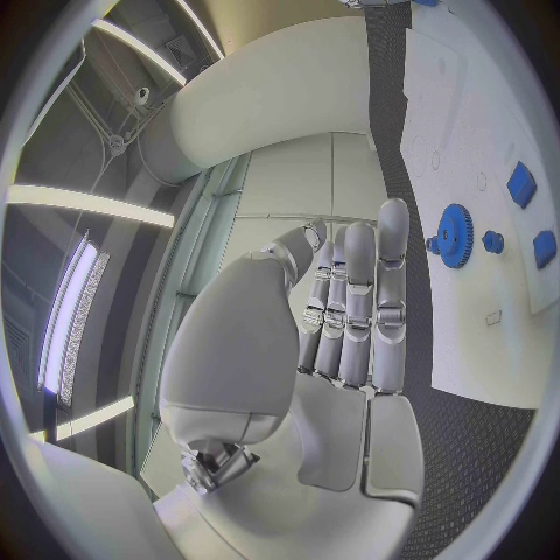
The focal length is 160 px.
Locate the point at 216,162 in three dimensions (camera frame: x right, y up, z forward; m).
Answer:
(-0.687, 0.985, 1.387)

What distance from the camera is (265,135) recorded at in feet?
3.750

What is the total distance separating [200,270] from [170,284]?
0.364 m

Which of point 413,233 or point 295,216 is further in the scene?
point 295,216

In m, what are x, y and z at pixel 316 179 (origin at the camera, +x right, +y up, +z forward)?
(0.285, 0.692, 1.216)

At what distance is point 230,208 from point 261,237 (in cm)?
90.7

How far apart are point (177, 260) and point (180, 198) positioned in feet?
2.014

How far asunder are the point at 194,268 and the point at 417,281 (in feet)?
6.613

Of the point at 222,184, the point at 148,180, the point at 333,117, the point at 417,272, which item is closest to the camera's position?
the point at 417,272

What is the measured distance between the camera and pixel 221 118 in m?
0.974

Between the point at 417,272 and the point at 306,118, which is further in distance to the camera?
the point at 306,118

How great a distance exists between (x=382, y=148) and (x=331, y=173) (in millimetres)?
938

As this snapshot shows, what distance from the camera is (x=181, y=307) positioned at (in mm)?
1602

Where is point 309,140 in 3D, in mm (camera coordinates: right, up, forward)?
(271, 1140, 1352)

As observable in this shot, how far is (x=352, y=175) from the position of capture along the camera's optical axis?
112.7cm

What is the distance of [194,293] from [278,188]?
49.16 inches

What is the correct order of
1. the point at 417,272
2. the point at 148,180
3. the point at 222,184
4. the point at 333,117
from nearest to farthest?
the point at 417,272 → the point at 333,117 → the point at 148,180 → the point at 222,184

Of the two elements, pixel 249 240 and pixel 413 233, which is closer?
pixel 413 233

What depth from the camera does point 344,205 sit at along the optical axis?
1093 millimetres

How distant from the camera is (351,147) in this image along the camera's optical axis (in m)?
1.192

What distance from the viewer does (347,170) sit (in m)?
1.151

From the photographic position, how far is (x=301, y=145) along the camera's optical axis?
1.366 meters

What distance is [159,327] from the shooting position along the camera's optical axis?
1.355m
